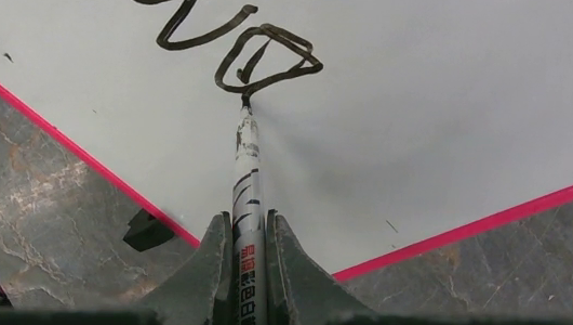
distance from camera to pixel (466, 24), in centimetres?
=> 14.6 centimetres
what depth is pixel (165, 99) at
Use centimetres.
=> 19.3 centimetres
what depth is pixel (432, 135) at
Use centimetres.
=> 17.5 centimetres
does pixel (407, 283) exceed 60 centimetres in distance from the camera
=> no
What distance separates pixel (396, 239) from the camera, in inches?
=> 8.5 inches
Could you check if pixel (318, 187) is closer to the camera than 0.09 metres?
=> no
